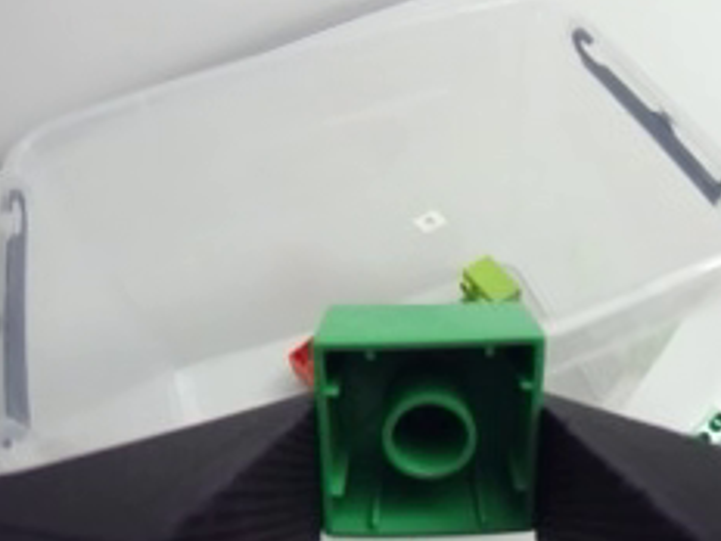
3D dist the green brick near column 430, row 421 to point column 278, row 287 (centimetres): 29.7
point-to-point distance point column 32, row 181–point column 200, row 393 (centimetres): 17.0
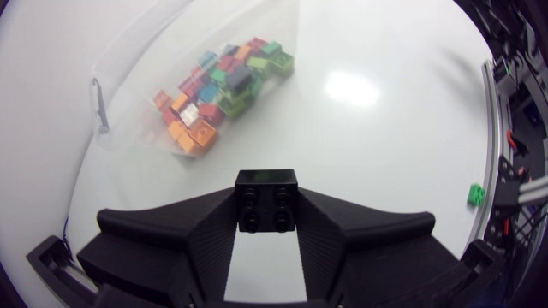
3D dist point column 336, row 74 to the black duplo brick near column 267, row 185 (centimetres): 26.7
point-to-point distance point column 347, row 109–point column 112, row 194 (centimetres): 49.0
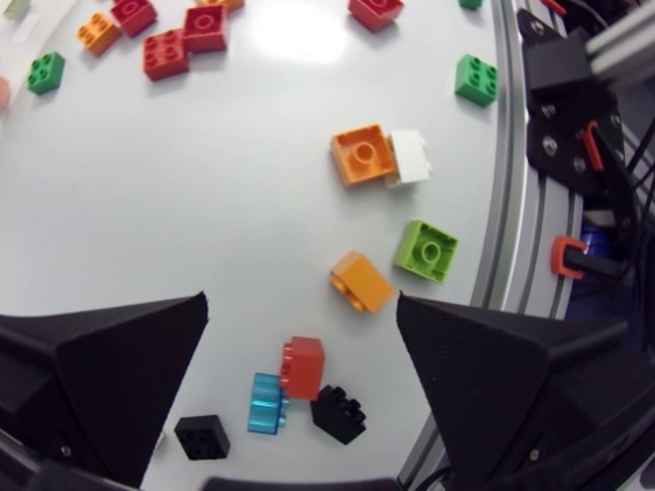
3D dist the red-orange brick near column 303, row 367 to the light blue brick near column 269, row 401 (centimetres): 3.3
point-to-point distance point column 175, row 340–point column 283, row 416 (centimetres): 12.9
